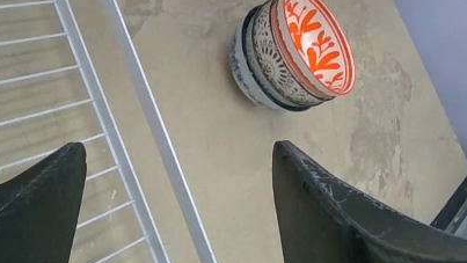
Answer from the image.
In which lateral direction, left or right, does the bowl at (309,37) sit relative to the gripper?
For the bowl at (309,37), it's right.
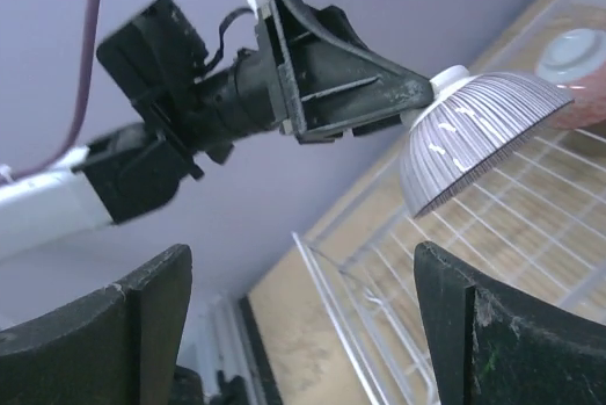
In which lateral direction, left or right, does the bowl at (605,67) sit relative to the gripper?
For the bowl at (605,67), it's right.
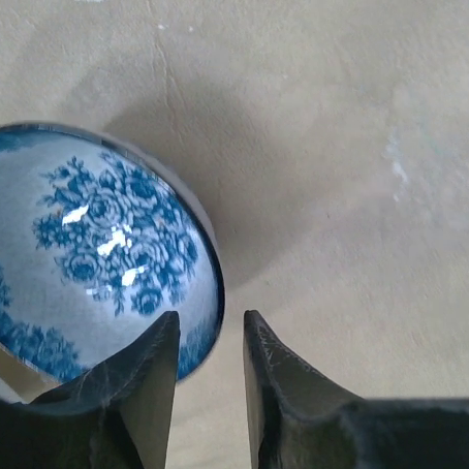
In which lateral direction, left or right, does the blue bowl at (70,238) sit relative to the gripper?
For the blue bowl at (70,238), it's left.
